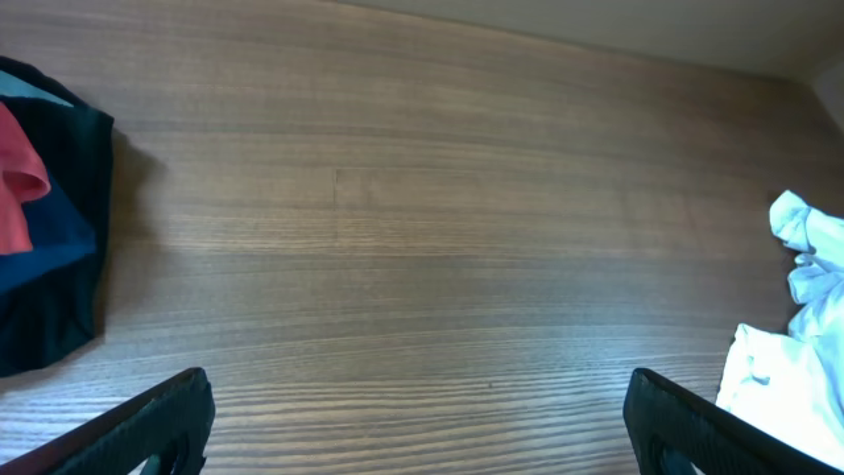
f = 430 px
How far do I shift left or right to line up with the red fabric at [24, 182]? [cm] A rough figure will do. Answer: left: 25 centimeters
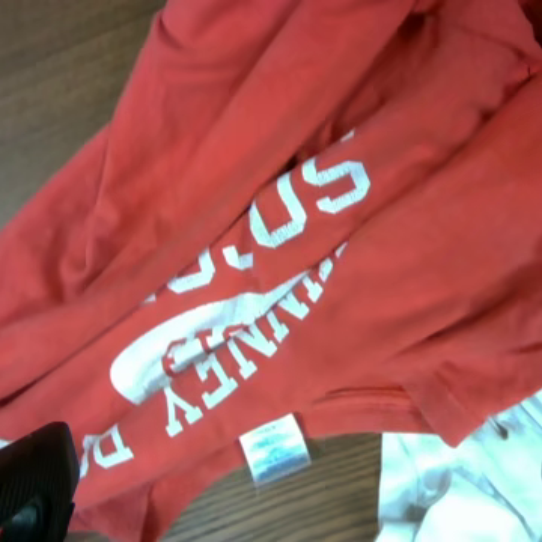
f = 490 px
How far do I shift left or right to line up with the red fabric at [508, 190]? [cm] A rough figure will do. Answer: right: 9 centimeters
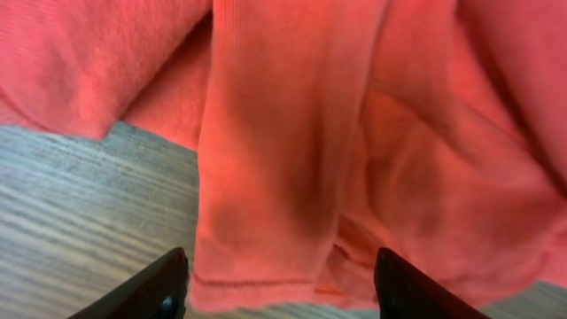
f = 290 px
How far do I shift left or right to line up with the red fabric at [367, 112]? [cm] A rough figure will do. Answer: right: 3 centimeters
